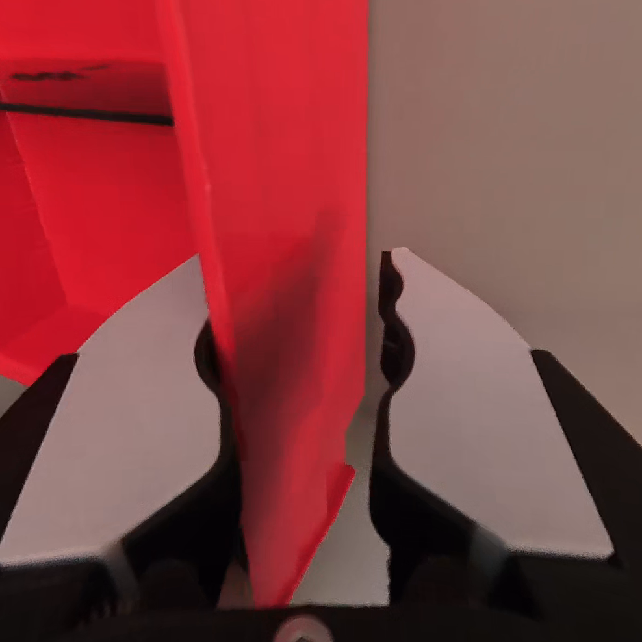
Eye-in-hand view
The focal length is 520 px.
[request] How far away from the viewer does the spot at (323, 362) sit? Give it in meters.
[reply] About 0.158 meters.
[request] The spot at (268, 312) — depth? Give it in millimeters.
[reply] 116 millimeters.
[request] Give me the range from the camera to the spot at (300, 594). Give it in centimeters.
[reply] It's roughly 35.2 centimeters from the lens.
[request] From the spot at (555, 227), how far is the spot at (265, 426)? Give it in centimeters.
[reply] Around 10.7 centimeters, point to point.
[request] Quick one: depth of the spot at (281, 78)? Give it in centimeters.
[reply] 10.1 centimeters.
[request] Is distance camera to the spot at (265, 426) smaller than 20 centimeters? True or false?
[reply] True.
